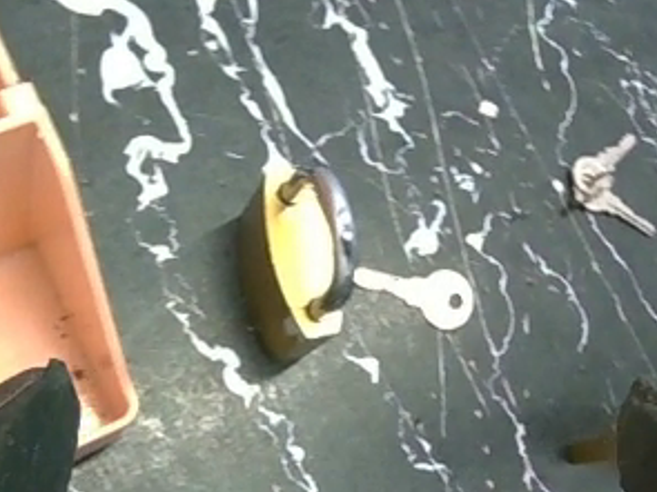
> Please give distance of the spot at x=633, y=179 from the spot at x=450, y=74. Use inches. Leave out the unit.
3.0
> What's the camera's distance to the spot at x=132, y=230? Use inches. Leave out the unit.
11.4
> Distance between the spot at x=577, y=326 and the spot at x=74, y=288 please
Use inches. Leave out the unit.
6.6
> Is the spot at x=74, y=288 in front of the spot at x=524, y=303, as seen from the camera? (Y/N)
Y
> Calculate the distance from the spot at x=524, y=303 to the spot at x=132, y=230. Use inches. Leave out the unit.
5.1
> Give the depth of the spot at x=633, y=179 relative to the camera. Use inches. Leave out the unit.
13.6
